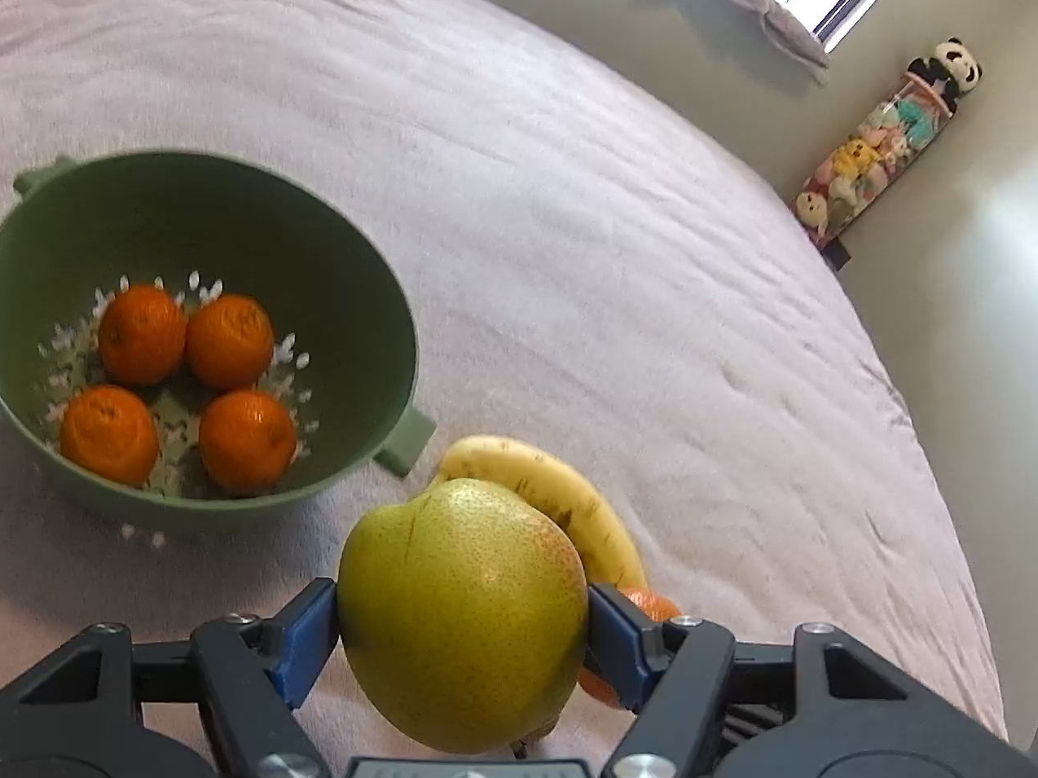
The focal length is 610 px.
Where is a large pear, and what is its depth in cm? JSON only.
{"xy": [461, 613], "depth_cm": 11.8}
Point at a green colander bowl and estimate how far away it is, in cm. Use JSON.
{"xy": [57, 246], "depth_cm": 22.7}
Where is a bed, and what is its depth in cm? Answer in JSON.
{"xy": [546, 230], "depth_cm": 56.4}
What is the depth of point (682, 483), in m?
0.439
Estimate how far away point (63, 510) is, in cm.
22.1
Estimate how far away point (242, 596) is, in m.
0.247
